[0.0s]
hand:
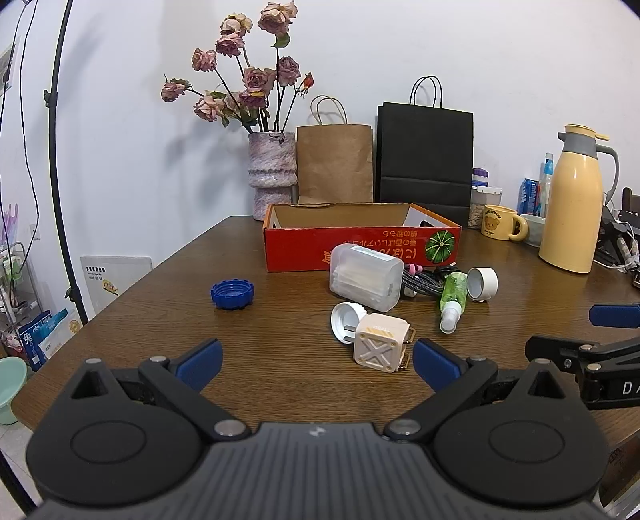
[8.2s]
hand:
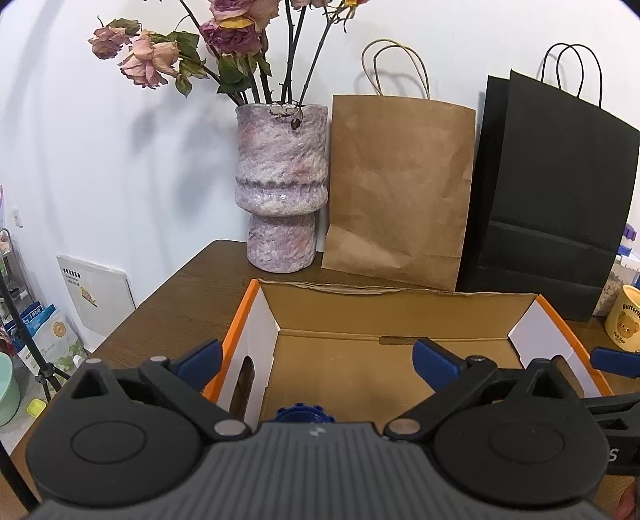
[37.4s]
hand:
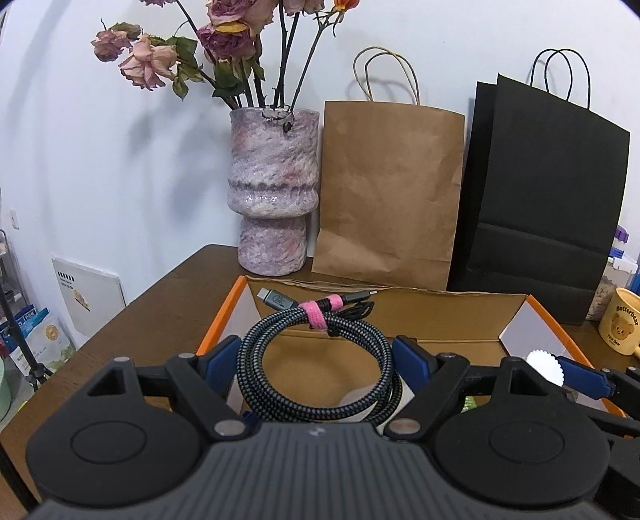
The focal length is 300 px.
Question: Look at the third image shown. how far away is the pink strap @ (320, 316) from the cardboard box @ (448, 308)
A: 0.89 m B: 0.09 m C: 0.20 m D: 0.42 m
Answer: C

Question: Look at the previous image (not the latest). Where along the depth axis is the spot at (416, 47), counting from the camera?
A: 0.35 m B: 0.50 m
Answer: A

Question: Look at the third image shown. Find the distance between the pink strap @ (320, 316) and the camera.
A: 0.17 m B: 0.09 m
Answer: A

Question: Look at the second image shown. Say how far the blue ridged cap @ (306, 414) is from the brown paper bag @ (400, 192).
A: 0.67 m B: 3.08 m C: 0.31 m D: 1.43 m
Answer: C

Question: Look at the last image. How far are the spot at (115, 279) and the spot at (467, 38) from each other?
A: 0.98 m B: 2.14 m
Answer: A

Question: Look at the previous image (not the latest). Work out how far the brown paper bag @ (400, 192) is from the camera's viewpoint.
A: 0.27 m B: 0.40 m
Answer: B

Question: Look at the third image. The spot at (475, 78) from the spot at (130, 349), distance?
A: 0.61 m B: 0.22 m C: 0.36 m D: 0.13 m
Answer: A

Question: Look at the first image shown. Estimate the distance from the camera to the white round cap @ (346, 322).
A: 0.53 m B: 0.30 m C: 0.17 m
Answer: B

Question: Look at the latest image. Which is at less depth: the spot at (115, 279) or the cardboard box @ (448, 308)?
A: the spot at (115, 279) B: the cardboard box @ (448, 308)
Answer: B

